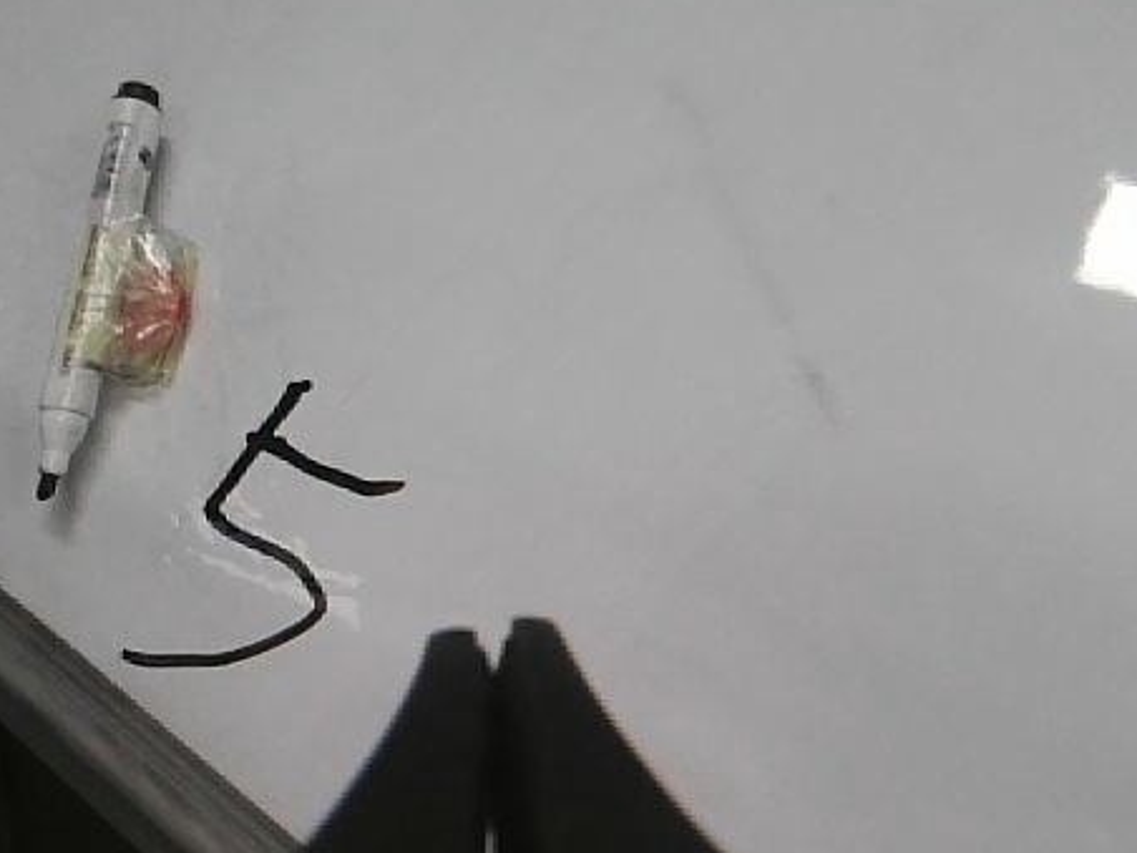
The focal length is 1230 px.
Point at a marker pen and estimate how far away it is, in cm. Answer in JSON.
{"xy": [86, 323], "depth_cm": 35.4}
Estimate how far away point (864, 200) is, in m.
0.30
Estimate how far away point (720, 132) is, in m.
0.32
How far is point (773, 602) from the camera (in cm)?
27.9
